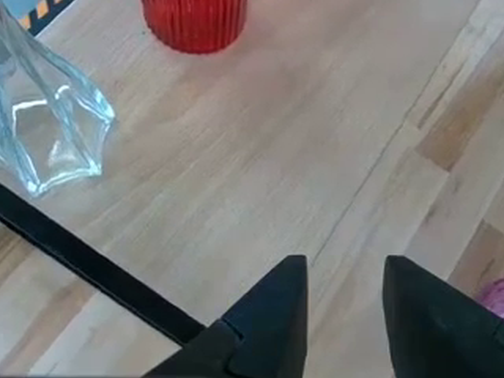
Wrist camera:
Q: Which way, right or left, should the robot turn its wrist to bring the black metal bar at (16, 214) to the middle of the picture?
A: Left
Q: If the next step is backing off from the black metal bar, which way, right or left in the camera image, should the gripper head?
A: Right
